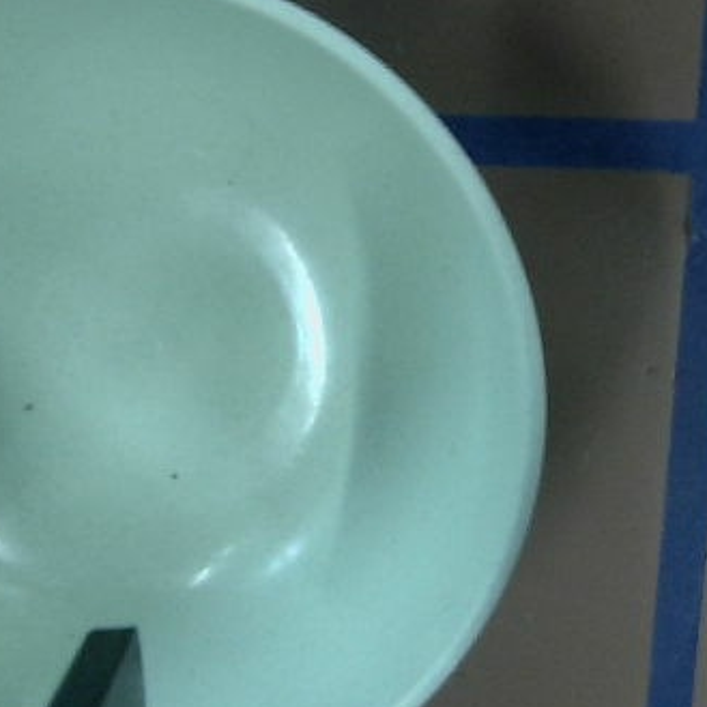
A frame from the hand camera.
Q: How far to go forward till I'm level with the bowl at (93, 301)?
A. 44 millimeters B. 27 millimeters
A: A.
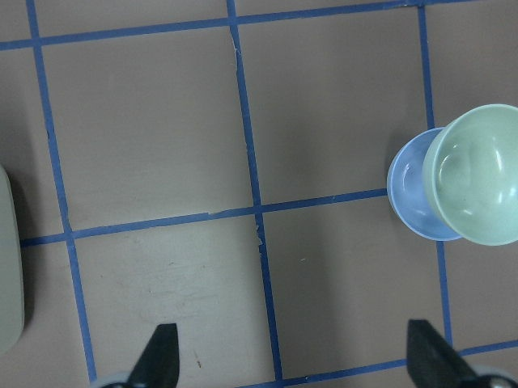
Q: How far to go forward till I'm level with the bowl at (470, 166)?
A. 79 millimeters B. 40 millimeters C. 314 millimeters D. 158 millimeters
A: C.
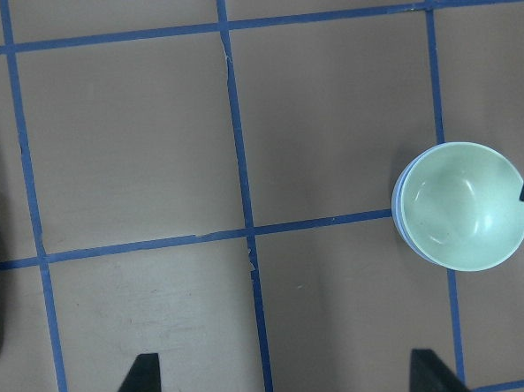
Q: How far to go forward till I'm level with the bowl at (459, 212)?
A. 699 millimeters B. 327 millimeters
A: B.
